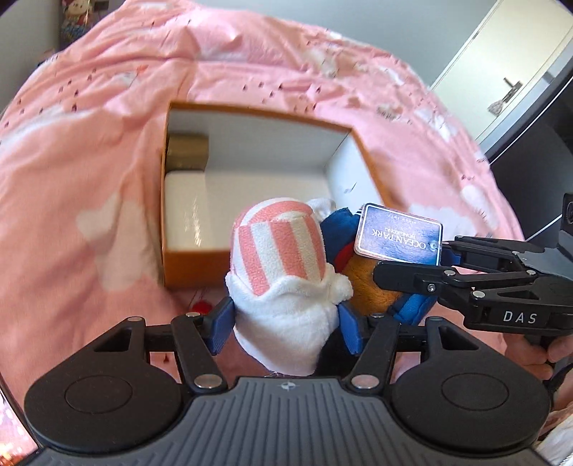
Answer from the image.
| the pink bedspread at (90,161) behind the bear at (372,290) (depth) | 7.8 centimetres. |
| depth to the open orange box at (186,262) | 22.9 centimetres. |
| Euclidean distance the bear at (372,290) to the spot at (479,127) | 244.0 centimetres. |
| depth to the pink-and-white striped plush at (283,258) | 13.4 centimetres. |
| closer one (the spot at (479,127), the spot at (281,169)) | The spot at (281,169). |
| distance from camera to the spot at (144,184) | 30.0 centimetres. |
| nearer item, the spot at (374,87) vs the spot at (326,141) | The spot at (326,141). |
